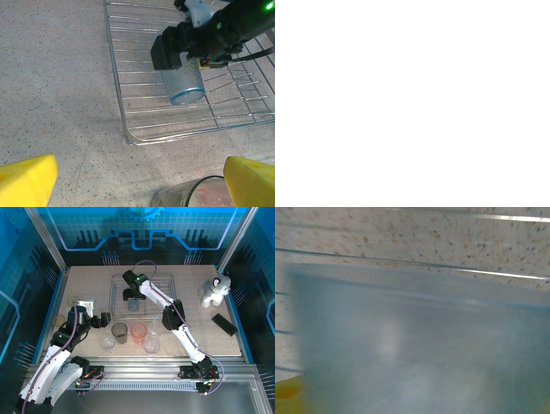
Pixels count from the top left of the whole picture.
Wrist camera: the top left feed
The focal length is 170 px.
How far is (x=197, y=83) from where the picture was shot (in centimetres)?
26.7

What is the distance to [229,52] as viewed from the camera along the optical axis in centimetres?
24.2

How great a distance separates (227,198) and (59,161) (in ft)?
0.781

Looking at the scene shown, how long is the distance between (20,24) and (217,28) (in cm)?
39.8

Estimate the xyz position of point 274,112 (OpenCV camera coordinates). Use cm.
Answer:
(36.4, 2.4, 43.9)

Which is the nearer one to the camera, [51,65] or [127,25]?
[51,65]

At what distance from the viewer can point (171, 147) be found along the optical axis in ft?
1.064

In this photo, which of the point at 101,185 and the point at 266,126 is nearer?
the point at 101,185

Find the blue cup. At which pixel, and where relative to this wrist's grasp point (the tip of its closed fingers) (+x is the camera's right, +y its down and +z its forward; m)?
(183, 84), offset (0.074, -0.065, 0.175)

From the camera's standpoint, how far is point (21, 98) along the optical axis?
0.295 meters

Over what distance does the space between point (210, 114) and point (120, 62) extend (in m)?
0.241

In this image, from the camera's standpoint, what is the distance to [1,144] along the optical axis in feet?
0.842

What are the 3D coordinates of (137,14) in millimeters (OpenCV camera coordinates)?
(1, -256, 480)

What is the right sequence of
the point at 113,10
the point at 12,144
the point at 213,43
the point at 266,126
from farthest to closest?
the point at 113,10 > the point at 266,126 > the point at 12,144 > the point at 213,43

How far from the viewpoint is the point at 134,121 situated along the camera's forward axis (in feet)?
1.081

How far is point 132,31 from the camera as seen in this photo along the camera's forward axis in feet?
1.454

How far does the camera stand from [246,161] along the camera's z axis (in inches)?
3.16

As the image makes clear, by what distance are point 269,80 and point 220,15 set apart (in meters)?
0.403
